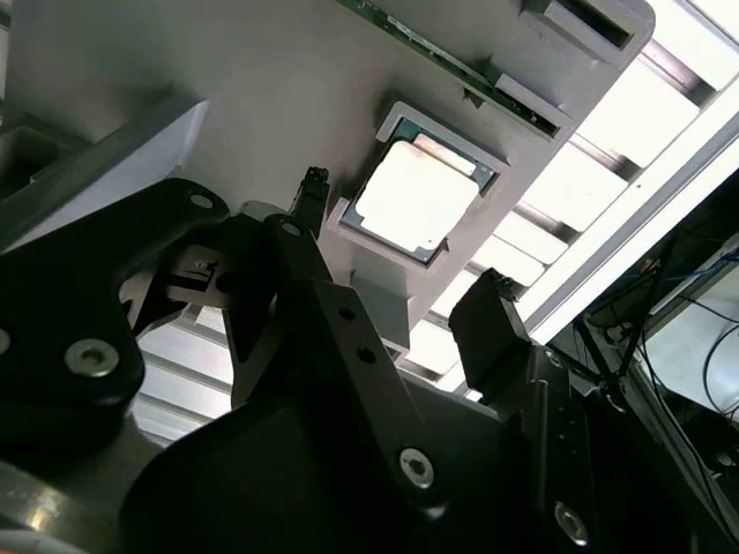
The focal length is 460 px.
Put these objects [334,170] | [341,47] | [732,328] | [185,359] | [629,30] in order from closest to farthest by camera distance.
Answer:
[629,30], [341,47], [334,170], [185,359], [732,328]

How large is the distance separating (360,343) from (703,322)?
1383mm

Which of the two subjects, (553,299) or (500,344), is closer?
(500,344)

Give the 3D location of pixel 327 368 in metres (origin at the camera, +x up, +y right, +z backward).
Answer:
(-0.016, -0.007, -0.077)

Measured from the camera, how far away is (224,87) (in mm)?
187

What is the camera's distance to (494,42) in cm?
17.5

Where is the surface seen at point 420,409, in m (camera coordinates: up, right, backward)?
(-0.024, 0.010, -0.082)

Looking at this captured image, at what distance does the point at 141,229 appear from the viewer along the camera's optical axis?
8.7 cm

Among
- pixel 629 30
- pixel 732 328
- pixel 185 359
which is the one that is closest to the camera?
pixel 629 30

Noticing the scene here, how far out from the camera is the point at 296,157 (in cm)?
20.4

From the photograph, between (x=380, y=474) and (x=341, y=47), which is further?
(x=341, y=47)

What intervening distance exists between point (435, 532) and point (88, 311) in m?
0.058

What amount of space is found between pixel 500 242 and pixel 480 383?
0.121 metres

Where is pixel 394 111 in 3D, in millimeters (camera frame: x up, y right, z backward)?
(64, 10, -179)

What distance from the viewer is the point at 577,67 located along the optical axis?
7.02 inches

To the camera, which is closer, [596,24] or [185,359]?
[596,24]

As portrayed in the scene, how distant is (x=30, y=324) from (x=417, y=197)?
0.156 metres

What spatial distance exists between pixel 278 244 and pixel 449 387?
0.722 ft

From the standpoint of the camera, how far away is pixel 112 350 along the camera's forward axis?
63mm

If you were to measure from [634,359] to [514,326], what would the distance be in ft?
3.984

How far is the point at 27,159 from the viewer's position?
7.68 inches

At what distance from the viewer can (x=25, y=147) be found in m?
0.192

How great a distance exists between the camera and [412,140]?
0.185 meters
